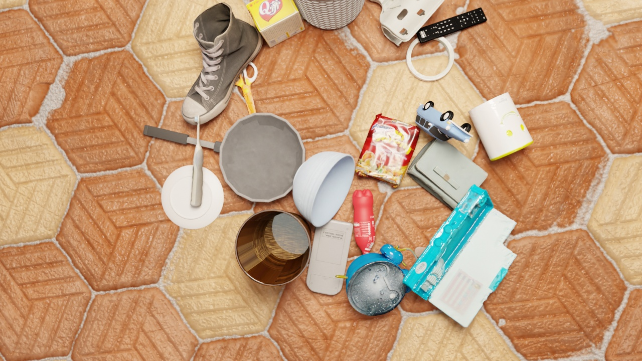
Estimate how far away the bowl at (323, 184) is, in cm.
88.0
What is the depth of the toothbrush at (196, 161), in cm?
91.8
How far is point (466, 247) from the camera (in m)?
0.83
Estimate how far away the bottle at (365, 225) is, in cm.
91.5
